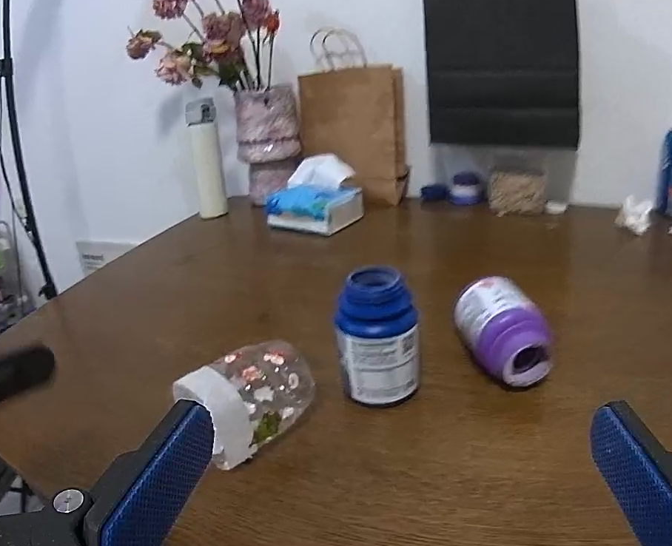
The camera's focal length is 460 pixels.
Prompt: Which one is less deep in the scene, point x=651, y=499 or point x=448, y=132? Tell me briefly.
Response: Should be point x=651, y=499.

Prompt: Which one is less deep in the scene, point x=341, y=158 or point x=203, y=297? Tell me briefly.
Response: Should be point x=203, y=297.

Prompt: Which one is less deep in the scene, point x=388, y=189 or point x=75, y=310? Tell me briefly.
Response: Should be point x=75, y=310.

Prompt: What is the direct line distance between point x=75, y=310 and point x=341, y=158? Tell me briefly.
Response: Just about 54.8cm.

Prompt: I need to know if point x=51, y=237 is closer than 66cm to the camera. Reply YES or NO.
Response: NO

